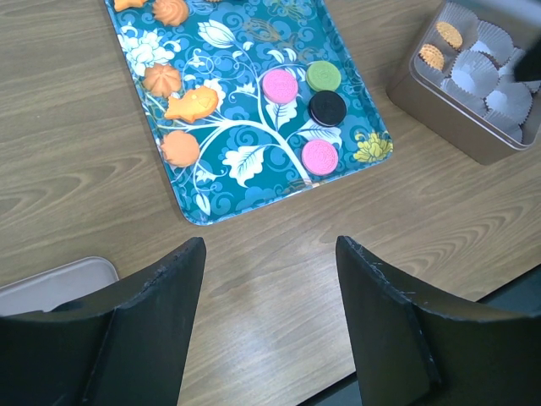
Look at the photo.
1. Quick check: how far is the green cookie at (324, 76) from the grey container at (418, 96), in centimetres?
approximately 12.0 cm
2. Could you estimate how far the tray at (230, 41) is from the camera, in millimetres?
approximately 405 mm
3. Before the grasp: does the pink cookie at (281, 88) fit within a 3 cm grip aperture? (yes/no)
no
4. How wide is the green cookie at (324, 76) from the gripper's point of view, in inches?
approximately 1.8 in
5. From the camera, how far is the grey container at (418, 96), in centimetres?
approximately 41.2 cm
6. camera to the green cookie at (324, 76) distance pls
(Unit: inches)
approximately 16.3 in
